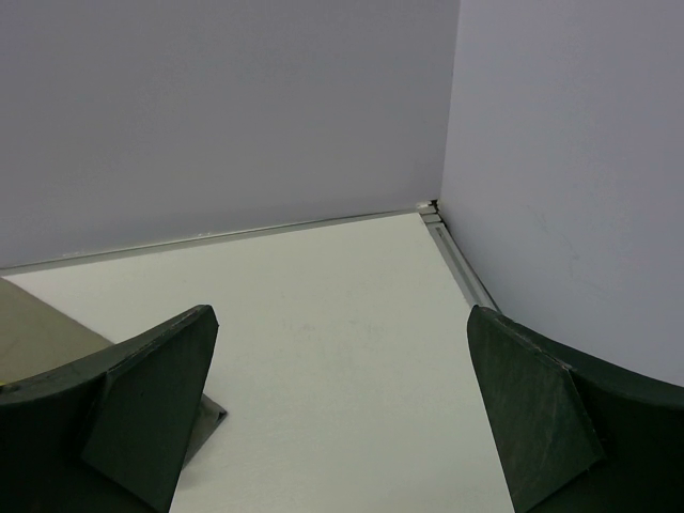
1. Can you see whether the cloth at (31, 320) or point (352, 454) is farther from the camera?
the cloth at (31, 320)
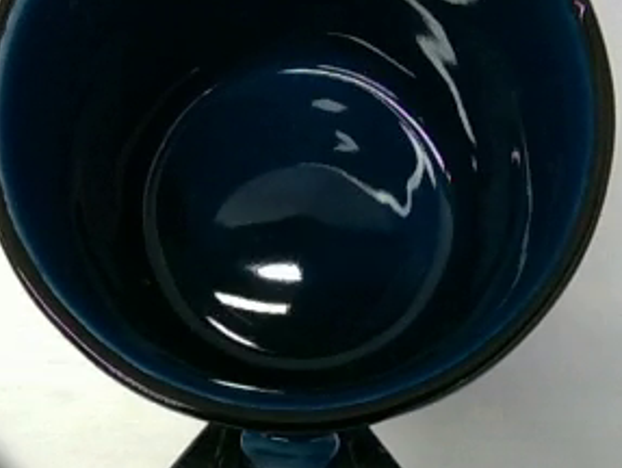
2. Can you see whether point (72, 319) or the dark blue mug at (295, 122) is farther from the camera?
the dark blue mug at (295, 122)
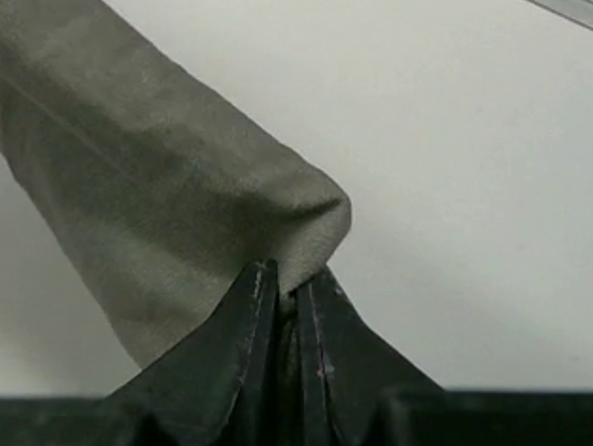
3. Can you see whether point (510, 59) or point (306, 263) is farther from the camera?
point (510, 59)
